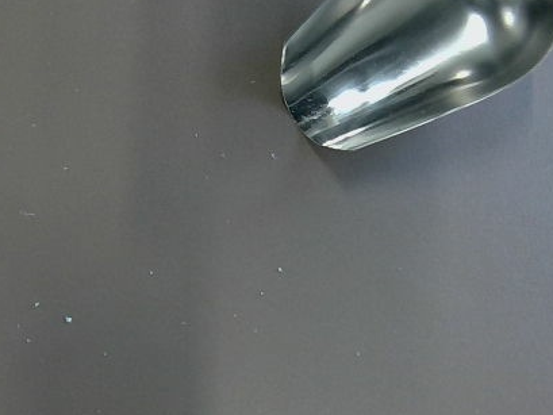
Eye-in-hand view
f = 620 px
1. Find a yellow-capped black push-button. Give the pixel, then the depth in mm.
Not in this picture.
2. i need the depth for the metal scoop at (x=427, y=29)
~331 mm.
3. How far does the spot at pixel (x=149, y=314) lie from the point of view of this shot?
~340 mm.
